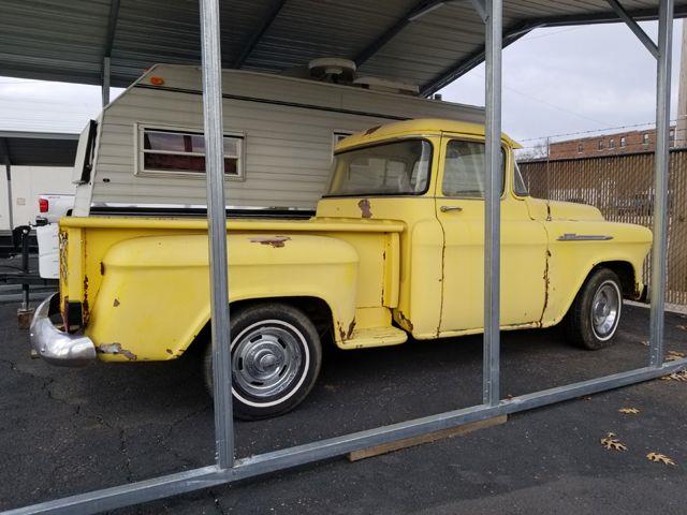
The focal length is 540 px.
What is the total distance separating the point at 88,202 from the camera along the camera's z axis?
249 inches

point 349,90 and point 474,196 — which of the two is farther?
point 349,90

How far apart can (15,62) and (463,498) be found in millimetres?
10209

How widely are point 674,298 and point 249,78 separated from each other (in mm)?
6752

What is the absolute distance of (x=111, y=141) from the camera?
20.6 feet

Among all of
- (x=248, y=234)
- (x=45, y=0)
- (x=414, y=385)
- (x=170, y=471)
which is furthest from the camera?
(x=45, y=0)

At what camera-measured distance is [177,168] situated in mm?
6605

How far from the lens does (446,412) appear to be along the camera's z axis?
3750 millimetres

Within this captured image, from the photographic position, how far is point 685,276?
7723 millimetres

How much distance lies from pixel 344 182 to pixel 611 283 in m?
2.90

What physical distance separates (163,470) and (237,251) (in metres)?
1.32

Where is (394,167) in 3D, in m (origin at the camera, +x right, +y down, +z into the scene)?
(0.44, -0.77, 4.66)

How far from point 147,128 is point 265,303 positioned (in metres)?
3.83

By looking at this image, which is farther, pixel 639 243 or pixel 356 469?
pixel 639 243

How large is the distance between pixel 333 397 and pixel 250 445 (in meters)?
0.98

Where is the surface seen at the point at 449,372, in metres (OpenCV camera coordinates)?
(0.93, 1.02, 4.75)

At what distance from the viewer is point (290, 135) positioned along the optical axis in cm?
721

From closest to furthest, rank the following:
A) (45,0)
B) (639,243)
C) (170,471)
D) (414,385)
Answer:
(170,471), (414,385), (639,243), (45,0)

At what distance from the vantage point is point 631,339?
19.8ft

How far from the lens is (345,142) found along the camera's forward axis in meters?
5.32

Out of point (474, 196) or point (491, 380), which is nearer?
point (491, 380)

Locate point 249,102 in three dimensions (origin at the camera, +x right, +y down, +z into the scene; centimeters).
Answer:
(-120, -198, 689)

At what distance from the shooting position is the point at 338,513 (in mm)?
2650
